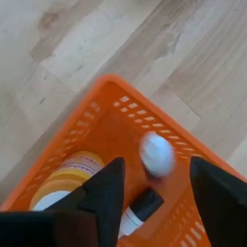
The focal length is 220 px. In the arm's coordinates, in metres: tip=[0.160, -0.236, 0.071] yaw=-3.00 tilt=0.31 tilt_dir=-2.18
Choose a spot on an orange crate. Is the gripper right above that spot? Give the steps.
Orange crate: at (113, 113)
Spot straight below the gripper: (128, 137)
Offset right in the image ≈ -0.012 m
Offset up in the image ≈ 0.021 m
Image right, in the arm's axes = (cos(yaw), sin(yaw)) = (cos(-3.00), sin(-3.00)) = (-0.990, -0.141)
Image up, in the arm's axes = (-sin(yaw), cos(yaw)) = (0.141, -0.990)
Move = offset right × image right + offset up × image up = -0.012 × (-0.990, -0.141) + 0.021 × (0.141, -0.990) = (0.015, -0.019) m
Target = tip + move = (0.160, -0.236) + (0.015, -0.019) = (0.175, -0.255) m
Distance to move = √(0.015² + (-0.019)²) = 0.024 m
Lined up (within 0.02 m)? 0.024 ≥ 0.02, so no
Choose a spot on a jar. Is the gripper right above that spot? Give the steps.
Jar: at (73, 171)
Spot straight below the gripper: (128, 137)
Offset right in the image ≈ -0.042 m
Offset up in the image ≈ -0.009 m
Image right, in the arm's axes = (cos(yaw), sin(yaw)) = (cos(-3.00), sin(-3.00)) = (-0.990, -0.141)
Image up, in the arm's axes = (-sin(yaw), cos(yaw)) = (0.141, -0.990)
Move = offset right × image right + offset up × image up = -0.042 × (-0.990, -0.141) + (-0.009) × (0.141, -0.990) = (0.040, 0.015) m
Target = tip + move = (0.160, -0.236) + (0.040, 0.015) = (0.200, -0.221) m
Distance to move = √(0.040² + 0.015²) = 0.043 m
Lined up (within 0.02 m)? 0.043 ≥ 0.02, so no
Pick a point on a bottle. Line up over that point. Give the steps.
Bottle: at (139, 210)
Spot straight below the gripper: (128, 137)
Offset right in the image ≈ 0.005 m
Offset up in the image ≈ -0.053 m
Image right, in the arm's axes = (cos(yaw), sin(yaw)) = (cos(-3.00), sin(-3.00)) = (-0.990, -0.141)
Image up, in the arm's axes = (-sin(yaw), cos(yaw)) = (0.141, -0.990)
Move = offset right × image right + offset up × image up = 0.005 × (-0.990, -0.141) + (-0.053) × (0.141, -0.990) = (-0.012, 0.052) m
Target = tip + move = (0.160, -0.236) + (-0.012, 0.052) = (0.148, -0.184) m
Distance to move = √((-0.012)² + 0.052²) = 0.053 m
Lined up before the move (within 0.02 m)? 0.053 ≥ 0.02, so no
